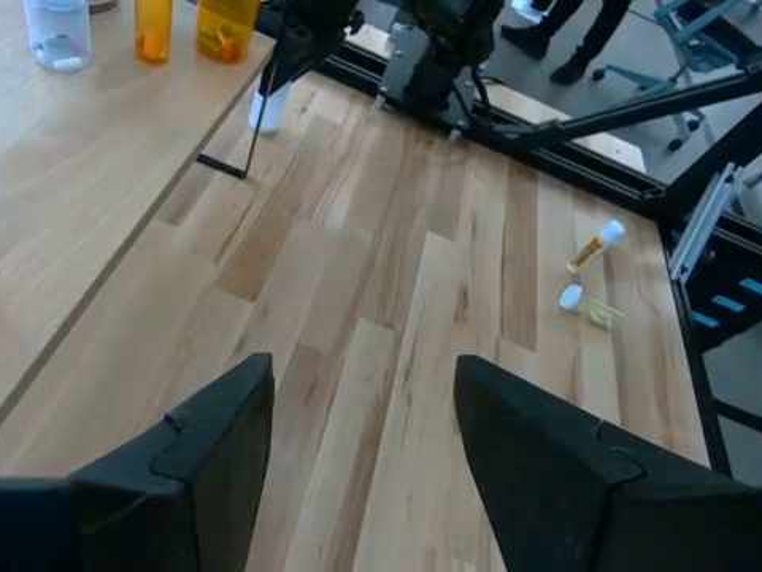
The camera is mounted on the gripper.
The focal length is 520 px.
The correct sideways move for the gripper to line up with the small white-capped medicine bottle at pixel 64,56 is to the left.
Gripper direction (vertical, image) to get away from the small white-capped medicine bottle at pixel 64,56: down.
